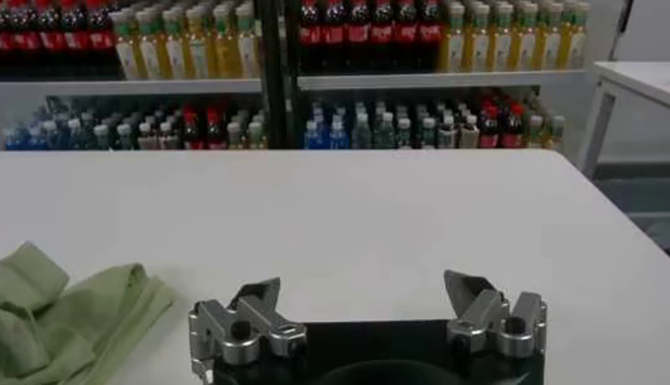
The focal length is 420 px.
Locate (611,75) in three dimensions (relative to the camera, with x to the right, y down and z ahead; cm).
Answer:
(70.2, -29.8, 102.5)

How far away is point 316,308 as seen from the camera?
0.34 metres

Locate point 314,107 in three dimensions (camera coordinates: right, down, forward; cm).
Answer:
(-6.9, -29.3, 145.9)

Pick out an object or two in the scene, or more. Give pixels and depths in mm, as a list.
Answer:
- shirt (42, 322): 317 mm

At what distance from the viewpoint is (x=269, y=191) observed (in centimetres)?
51.5

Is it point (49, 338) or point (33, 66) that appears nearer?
point (49, 338)

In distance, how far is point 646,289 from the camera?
1.125 ft

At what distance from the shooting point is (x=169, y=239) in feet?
1.42

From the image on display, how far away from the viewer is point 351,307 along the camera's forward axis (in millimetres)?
341

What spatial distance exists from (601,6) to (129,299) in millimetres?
1404

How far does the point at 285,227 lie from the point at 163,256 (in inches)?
4.77

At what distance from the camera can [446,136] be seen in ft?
4.38

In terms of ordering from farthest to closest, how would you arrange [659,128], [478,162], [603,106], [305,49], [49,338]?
1. [659,128]
2. [305,49]
3. [603,106]
4. [478,162]
5. [49,338]

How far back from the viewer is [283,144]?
1319 mm

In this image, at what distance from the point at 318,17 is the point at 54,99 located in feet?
3.48

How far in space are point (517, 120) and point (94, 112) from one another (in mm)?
1432

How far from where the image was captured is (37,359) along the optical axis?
28.5 centimetres

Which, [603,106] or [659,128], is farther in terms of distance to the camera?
[659,128]
